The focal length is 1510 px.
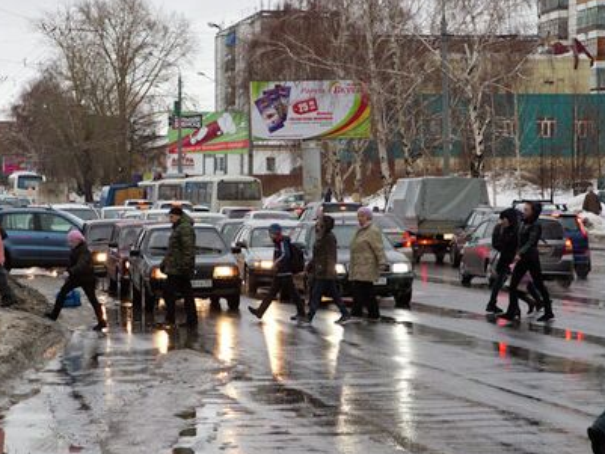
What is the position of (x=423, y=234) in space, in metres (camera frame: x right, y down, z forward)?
(3.58, 0.23, 45.18)

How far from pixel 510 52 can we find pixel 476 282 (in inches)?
1431

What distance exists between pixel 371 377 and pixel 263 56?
64120 mm

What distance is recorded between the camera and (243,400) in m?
13.0

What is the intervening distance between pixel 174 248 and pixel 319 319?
2797 mm

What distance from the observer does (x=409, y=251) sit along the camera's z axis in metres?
37.2

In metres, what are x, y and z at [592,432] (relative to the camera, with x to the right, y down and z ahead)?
(1.81, 1.29, 9.56)

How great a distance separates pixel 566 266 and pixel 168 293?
1203 cm

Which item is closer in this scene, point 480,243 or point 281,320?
point 281,320

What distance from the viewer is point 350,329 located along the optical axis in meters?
21.3

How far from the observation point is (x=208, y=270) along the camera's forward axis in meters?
25.9

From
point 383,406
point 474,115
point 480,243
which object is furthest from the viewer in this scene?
point 474,115

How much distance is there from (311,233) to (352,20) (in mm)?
41735

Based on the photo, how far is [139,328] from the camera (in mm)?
22323

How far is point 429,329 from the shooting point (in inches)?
830

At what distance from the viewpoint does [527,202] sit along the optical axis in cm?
2301

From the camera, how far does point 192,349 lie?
18.4 meters

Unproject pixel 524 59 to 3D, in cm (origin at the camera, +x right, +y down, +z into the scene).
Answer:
(979, -740, 6746)

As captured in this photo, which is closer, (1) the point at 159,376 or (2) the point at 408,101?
(1) the point at 159,376

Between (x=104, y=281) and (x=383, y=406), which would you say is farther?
(x=104, y=281)

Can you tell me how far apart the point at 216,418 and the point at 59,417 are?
1337 mm

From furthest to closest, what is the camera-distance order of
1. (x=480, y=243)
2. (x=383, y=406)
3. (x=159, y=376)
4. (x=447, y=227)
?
(x=447, y=227) → (x=480, y=243) → (x=159, y=376) → (x=383, y=406)

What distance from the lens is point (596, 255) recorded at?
48479 millimetres
